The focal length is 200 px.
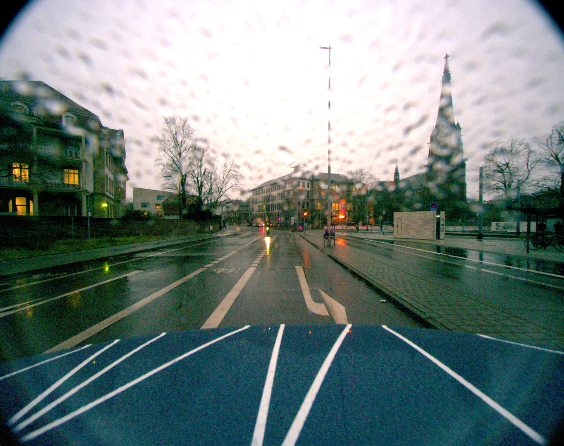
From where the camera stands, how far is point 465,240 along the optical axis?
19.1 meters

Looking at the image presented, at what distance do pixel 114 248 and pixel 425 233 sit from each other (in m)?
25.7

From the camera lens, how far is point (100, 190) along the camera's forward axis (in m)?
31.2

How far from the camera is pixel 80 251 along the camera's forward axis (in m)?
11.5

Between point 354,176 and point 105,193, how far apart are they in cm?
6503

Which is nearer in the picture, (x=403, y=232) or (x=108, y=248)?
(x=108, y=248)

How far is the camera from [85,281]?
6399 millimetres

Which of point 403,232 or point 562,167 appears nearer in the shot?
point 403,232

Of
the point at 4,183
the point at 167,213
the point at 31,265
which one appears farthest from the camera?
the point at 167,213

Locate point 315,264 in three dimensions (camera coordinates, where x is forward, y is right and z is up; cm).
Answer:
(806, 130, -160)

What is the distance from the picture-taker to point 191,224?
104 ft

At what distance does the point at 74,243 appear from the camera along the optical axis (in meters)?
14.3

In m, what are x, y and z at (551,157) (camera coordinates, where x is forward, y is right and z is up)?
(38.64, 52.29, 13.19)

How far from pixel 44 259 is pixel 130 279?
692 centimetres

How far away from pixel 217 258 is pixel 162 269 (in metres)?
2.72

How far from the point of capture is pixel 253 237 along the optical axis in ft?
83.4

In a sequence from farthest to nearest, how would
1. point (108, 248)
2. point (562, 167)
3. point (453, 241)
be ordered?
point (562, 167) → point (453, 241) → point (108, 248)

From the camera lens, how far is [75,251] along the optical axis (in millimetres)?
11536

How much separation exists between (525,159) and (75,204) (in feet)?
280

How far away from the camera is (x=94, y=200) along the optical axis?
30.7m

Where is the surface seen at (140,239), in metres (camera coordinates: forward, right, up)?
(18.45, -13.34, -1.35)

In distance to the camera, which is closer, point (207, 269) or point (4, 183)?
point (207, 269)

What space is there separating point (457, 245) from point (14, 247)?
30.5 metres
